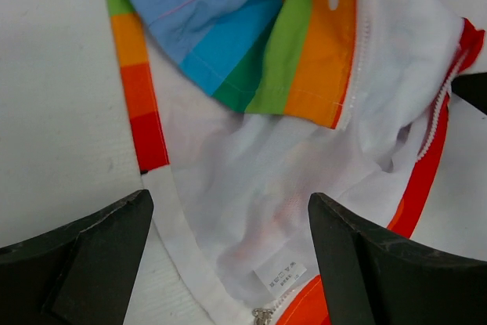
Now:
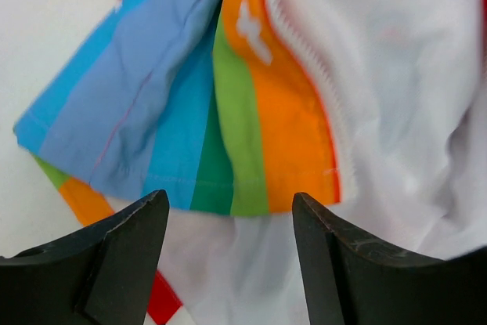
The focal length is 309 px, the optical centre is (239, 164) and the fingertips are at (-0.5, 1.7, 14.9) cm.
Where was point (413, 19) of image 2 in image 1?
[416, 41]
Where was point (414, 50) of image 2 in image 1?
[407, 61]
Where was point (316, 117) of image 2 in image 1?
[344, 64]
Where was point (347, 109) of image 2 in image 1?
[362, 71]
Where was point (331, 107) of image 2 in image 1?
[357, 63]
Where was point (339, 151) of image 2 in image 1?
[349, 94]
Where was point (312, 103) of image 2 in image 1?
[346, 54]
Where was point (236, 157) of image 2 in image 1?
[272, 66]
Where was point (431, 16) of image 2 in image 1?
[426, 45]
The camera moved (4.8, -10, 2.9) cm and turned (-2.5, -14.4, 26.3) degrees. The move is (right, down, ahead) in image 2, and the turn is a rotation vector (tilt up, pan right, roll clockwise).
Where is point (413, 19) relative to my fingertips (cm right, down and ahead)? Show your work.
Match in image 1: (416, 41)
Lens distortion: small
Corrected for the turn = (416, 41) rotated by (2.5, 14.4, -26.3) degrees = (443, -97)
Shift in y = -97 - 19 = -116 px
Pixels from centre = -97 - 164 = -261 px
Depth = (focal length · move down - pixels from centre · move ahead) / shift = (309 · (-10) - (-261) · 2.9) / (-116) = (-3090 - (-756.9)) / (-116) = -2333.1 / (-116) = 20.1 cm
Right of the camera ≈ 11.5 cm
Down from the camera ≈ -9.5 cm
Offset = (right, down, depth) - fingertips = (11.5, -9.5, 20.1) - (-0.5, 1.7, 14.9) = (12.0, -11.2, 5.2) cm
Between the fingers? no
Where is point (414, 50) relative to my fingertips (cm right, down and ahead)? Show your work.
Match in image 1: (407, 61)
Lens distortion: small
Corrected for the turn = (407, 61) rotated by (2.5, 14.4, -26.3) degrees = (443, -69)
Shift in y = -69 - 50 = -119 px
Pixels from centre = -69 - 164 = -233 px
Depth = (focal length · move down - pixels from centre · move ahead) / shift = (309 · (-10) - (-233) · 2.9) / (-119) = (-3090 - (-675.7)) / (-119) = -2414.3 / (-119) = 20.3 cm
Right of the camera ≈ 11.6 cm
Down from the camera ≈ -7.6 cm
Offset = (right, down, depth) - fingertips = (11.6, -7.6, 20.3) - (-0.5, 1.7, 14.9) = (12.1, -9.3, 5.4) cm
Between the fingers? no
